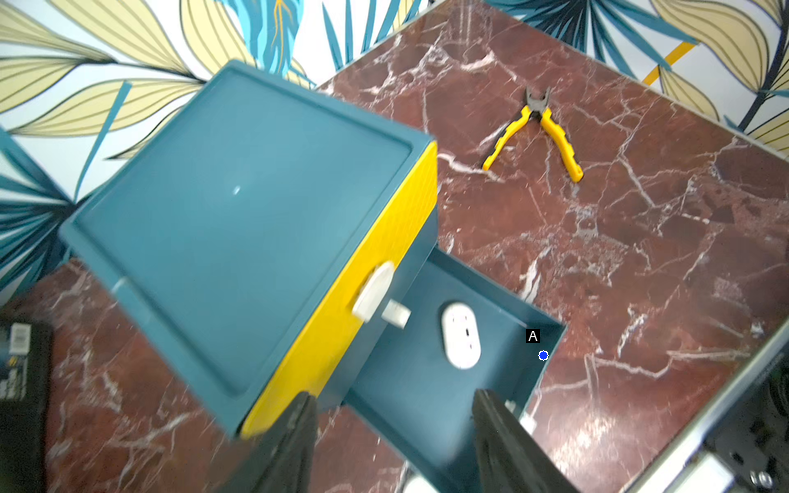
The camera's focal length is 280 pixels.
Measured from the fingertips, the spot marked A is 0.254 metres away.
